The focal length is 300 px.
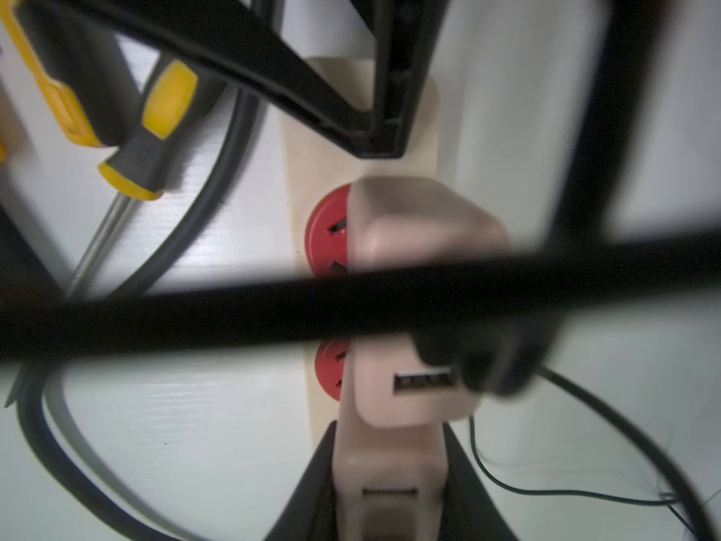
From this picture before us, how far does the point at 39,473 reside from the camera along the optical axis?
0.506 feet

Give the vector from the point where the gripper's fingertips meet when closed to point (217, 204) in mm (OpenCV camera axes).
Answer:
(-57, -70, 12)

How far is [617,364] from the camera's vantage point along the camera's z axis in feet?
0.521

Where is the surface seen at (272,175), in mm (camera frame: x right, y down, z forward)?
(-30, -31, 106)

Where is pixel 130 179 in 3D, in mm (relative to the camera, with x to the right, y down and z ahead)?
(-66, -25, 93)

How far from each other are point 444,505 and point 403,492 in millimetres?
11

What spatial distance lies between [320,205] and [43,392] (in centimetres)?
14.2

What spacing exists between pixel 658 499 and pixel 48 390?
39.6cm

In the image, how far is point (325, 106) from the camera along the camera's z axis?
0.219 feet

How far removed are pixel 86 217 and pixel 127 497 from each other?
0.140 meters

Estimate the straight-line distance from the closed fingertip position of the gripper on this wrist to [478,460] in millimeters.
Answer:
118

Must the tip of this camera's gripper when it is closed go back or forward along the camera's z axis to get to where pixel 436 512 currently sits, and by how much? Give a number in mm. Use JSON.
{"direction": "back", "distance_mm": 25}

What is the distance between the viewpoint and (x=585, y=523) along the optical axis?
22.6cm

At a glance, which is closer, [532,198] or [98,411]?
[532,198]

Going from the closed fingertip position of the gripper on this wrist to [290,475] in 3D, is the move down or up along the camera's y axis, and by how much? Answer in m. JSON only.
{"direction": "down", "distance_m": 0.055}

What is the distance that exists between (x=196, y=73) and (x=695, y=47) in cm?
16.8

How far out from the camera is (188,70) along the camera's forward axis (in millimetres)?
87

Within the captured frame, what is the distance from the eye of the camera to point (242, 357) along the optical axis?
137 millimetres

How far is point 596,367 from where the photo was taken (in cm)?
15.8

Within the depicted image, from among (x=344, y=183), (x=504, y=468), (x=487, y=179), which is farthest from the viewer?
(x=504, y=468)

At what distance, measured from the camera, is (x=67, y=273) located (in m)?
0.116

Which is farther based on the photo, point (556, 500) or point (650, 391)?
point (556, 500)

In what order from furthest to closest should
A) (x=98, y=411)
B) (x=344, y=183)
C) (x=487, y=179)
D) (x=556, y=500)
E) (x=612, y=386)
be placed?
(x=556, y=500) → (x=612, y=386) → (x=98, y=411) → (x=487, y=179) → (x=344, y=183)

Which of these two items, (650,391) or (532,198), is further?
(650,391)

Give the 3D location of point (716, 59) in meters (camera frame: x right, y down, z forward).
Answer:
(0.132, -0.073, 0.100)

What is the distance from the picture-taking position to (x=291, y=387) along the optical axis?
0.478ft

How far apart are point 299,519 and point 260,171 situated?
91mm
